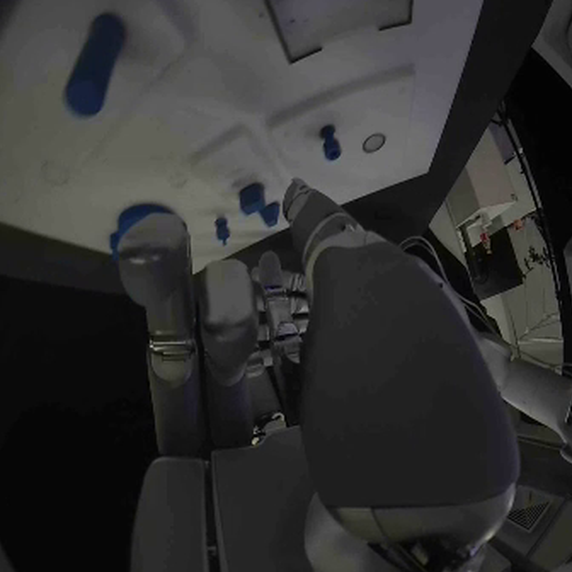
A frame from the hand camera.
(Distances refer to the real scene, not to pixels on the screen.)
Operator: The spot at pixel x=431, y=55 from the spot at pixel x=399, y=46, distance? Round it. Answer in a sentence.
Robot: The estimated distance from the spot at pixel x=399, y=46 to the spot at pixel x=431, y=55 is 1 inch.
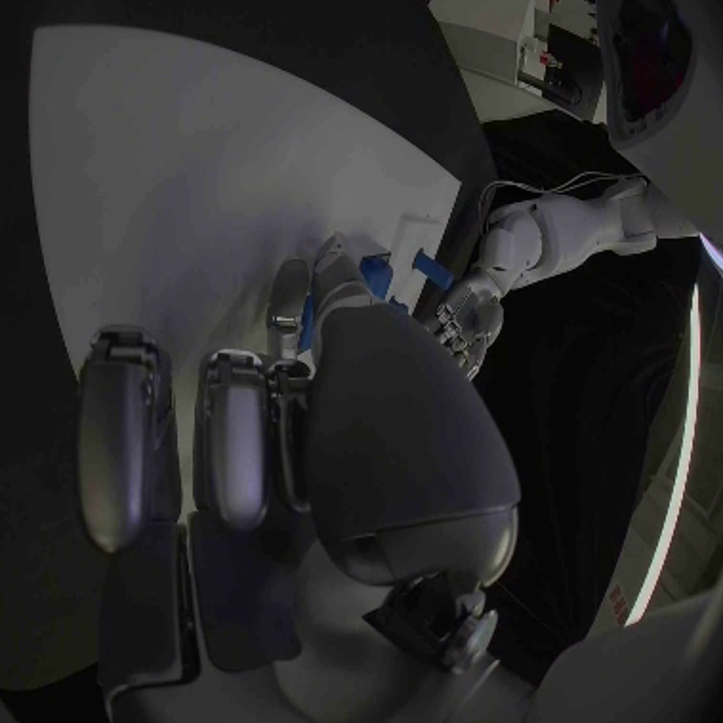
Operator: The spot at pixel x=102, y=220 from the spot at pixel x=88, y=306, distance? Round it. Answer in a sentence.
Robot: The estimated distance from the spot at pixel x=88, y=306 to the spot at pixel x=102, y=220 is 1 inch.
